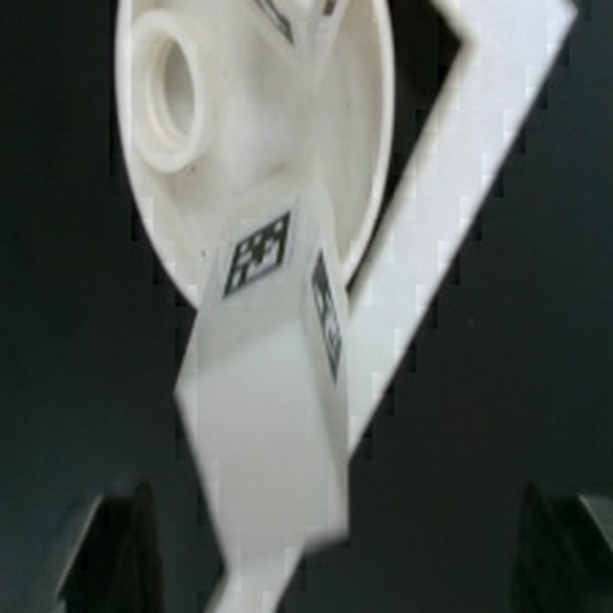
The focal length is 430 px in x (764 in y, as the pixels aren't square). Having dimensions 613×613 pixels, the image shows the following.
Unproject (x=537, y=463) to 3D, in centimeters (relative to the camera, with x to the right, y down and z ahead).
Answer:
(10.3, 4.1, 19.6)

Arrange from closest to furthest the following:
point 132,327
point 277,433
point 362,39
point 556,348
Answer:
1. point 277,433
2. point 362,39
3. point 556,348
4. point 132,327

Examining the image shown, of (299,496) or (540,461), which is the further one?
(540,461)

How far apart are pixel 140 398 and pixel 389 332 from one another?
0.132 meters

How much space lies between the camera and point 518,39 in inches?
5.40

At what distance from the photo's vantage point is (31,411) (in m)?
0.234

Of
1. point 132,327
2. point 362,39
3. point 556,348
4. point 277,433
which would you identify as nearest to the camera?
point 277,433

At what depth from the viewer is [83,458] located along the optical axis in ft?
0.769

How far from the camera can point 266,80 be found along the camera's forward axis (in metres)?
0.175

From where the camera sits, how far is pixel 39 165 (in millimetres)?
206

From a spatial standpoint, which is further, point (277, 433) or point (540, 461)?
point (540, 461)

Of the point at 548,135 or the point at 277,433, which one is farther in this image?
the point at 548,135

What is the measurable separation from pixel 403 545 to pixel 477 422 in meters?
0.051

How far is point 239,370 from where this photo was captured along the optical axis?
0.106 metres

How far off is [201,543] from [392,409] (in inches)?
4.39

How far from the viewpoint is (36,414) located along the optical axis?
234 mm

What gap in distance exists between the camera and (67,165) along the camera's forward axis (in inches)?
8.02

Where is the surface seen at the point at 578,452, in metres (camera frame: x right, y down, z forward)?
(0.119, 0.038, 0.193)

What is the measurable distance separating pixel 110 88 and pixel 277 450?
139 millimetres

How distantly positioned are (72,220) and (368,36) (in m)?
0.149

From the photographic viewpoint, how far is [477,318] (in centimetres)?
18.8

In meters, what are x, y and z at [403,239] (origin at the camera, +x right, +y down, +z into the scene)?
(0.034, -0.013, 0.156)

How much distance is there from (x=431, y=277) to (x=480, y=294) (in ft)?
0.134
